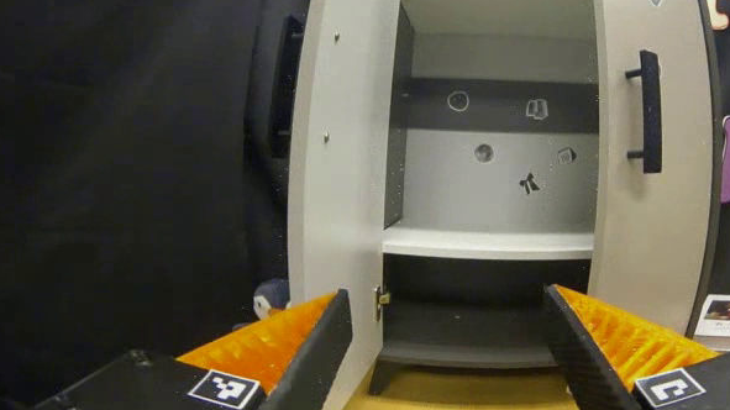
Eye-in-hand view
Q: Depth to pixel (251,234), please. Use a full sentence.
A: Along the camera's viewing axis, pixel (251,234) is 1220 millimeters out.
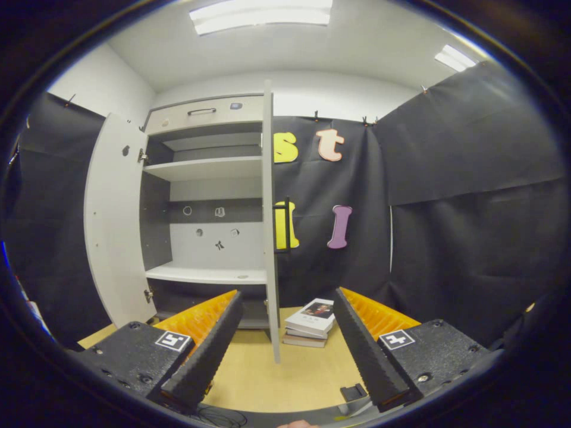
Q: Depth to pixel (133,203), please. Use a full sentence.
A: Along the camera's viewing axis, pixel (133,203) is 500 millimeters out.
